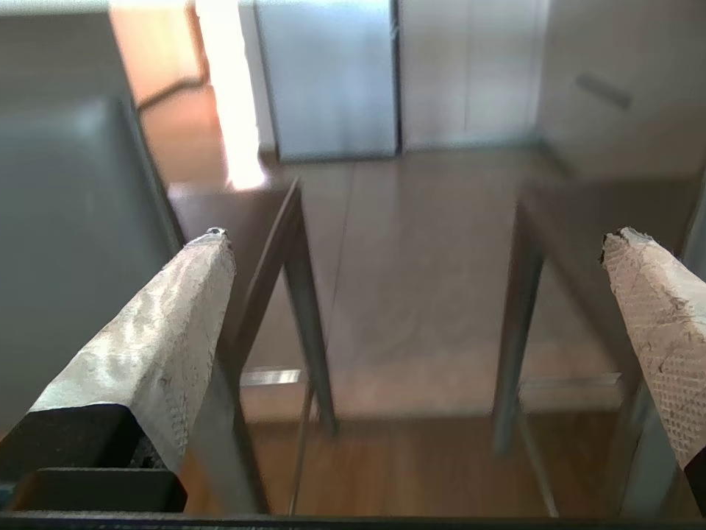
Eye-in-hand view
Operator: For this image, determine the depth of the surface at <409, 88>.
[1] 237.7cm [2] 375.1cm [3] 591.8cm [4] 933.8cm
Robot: 1
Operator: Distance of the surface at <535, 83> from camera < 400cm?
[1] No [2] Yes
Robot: 2
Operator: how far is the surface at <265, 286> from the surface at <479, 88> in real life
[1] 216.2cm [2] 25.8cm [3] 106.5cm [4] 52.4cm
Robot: 1
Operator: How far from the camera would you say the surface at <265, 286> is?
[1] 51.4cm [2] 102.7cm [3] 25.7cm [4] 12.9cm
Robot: 1
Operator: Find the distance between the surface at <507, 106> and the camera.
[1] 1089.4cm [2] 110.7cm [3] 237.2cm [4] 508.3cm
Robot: 3
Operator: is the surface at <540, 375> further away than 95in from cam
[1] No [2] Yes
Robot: 1
